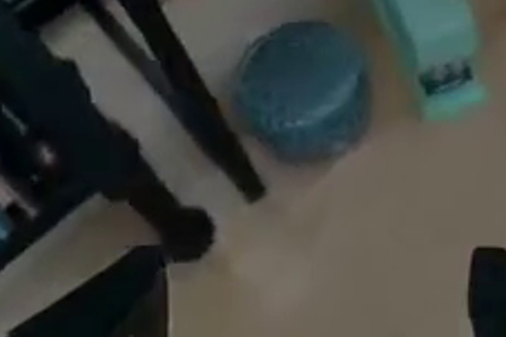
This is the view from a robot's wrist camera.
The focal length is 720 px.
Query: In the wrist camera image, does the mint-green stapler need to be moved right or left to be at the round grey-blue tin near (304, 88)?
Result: left
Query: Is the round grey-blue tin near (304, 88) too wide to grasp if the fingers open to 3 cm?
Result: yes
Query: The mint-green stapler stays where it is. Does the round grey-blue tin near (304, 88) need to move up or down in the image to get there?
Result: up
